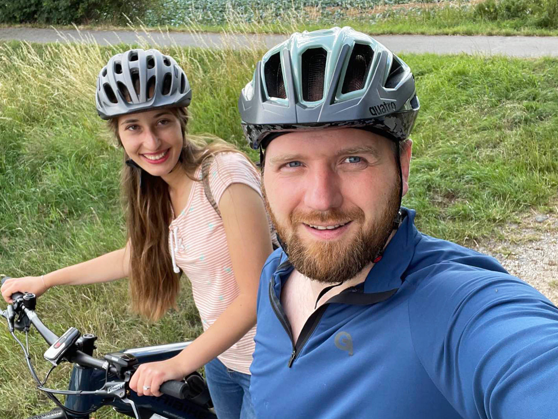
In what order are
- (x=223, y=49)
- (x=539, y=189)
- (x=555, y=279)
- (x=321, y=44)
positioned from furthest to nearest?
1. (x=223, y=49)
2. (x=539, y=189)
3. (x=555, y=279)
4. (x=321, y=44)

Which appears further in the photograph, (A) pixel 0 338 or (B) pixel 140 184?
(A) pixel 0 338

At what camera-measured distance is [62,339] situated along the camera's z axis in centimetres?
209

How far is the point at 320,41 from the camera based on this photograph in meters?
1.45

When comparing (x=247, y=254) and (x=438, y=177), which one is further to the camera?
(x=438, y=177)

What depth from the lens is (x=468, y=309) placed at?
1151mm

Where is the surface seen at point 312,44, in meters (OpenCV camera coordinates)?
(0.08, -0.40, 1.45)

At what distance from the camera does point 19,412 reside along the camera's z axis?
11.9 feet

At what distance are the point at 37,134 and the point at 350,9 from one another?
34.2 feet

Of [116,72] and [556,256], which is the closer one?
[116,72]

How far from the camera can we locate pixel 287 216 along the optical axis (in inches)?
57.4

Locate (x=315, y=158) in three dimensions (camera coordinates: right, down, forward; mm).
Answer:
(84, -120, 1383)

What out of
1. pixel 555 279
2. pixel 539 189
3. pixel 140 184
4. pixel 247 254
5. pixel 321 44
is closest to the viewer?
pixel 321 44

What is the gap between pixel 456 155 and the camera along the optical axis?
5795 millimetres

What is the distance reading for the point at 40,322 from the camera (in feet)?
7.16

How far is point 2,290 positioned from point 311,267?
1636 millimetres

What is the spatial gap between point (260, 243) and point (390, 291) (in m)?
0.84

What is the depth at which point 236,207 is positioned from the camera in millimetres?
2052

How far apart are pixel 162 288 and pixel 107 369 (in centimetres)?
56

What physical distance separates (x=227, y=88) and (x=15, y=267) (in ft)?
10.9

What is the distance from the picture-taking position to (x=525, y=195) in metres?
4.91

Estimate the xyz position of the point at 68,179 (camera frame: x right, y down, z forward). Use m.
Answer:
(-2.35, -0.34, 6.55)

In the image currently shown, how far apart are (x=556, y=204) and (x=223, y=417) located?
355cm
